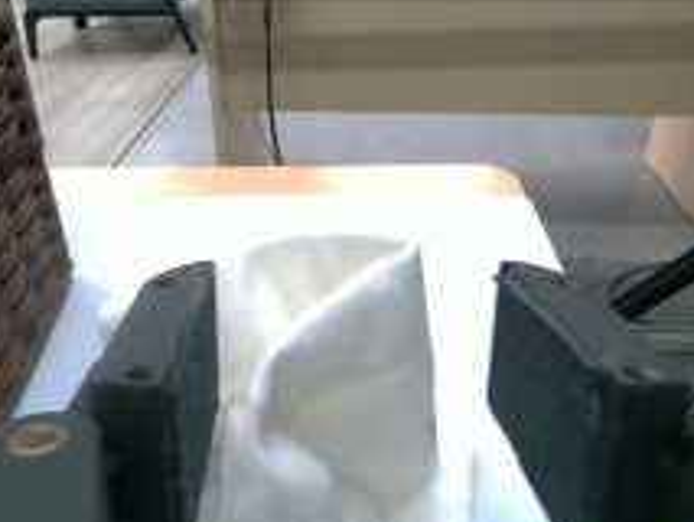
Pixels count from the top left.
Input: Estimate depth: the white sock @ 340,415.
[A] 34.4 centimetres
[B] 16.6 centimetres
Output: [B]
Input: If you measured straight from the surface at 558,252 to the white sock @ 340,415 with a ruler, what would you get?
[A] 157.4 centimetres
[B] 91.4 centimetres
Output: [A]
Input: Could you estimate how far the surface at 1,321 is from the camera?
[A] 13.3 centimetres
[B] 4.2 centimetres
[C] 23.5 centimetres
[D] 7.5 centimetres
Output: [C]
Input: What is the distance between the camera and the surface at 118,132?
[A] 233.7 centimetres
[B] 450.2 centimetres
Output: [A]
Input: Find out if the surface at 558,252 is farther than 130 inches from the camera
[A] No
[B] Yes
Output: [A]
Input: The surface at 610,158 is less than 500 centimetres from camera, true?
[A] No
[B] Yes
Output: [B]
